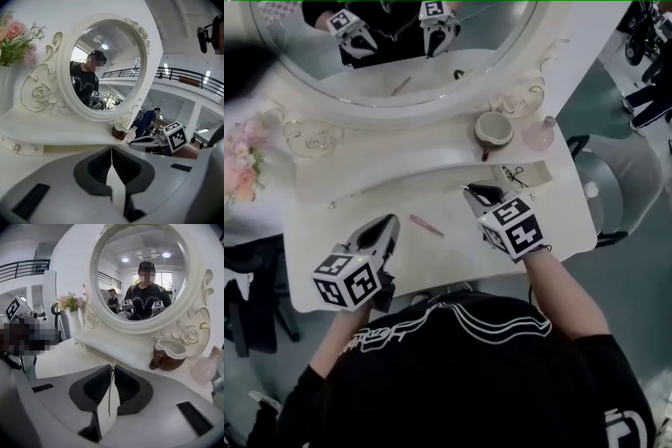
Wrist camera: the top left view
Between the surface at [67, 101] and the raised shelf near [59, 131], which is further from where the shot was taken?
The farther one is the surface at [67, 101].
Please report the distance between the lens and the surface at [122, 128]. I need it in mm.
I'd estimate 441 millimeters.
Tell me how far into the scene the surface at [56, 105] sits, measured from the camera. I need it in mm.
Its depth is about 214 millimeters.
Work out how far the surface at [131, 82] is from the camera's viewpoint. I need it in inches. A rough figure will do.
Roughly 142 inches.
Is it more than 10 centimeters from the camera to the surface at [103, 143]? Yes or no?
Yes.
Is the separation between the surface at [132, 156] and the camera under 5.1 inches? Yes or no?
Yes.
